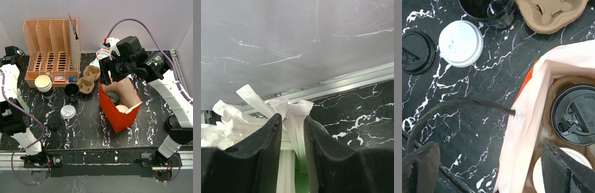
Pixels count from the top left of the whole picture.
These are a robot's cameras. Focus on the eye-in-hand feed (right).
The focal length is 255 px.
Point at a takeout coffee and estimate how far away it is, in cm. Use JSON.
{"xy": [581, 115], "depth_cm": 35.6}
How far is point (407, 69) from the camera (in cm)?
51.4
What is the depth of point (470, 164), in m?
0.516
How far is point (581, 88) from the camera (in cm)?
35.2
